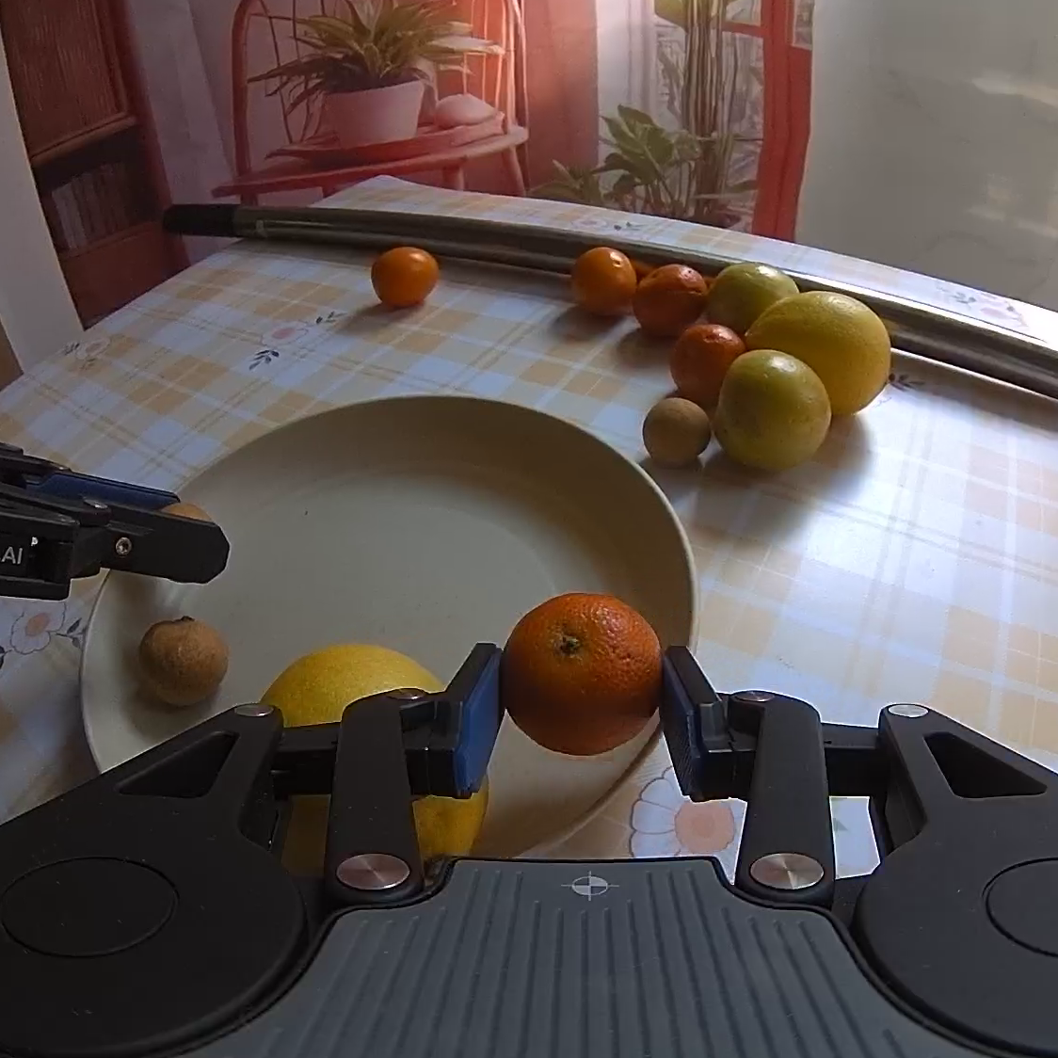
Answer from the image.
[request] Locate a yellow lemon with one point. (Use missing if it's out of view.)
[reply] x=350, y=670
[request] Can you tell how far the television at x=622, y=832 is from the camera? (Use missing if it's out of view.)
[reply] missing
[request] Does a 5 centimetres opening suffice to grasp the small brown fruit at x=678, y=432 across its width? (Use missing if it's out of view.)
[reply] yes
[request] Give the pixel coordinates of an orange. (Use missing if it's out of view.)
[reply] x=582, y=672
